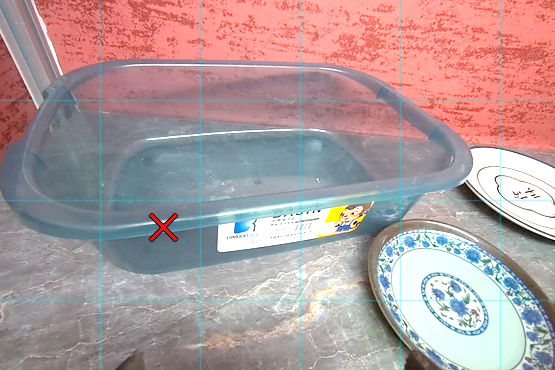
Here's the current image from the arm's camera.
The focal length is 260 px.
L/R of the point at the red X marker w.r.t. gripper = left
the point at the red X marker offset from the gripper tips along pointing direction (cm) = 7
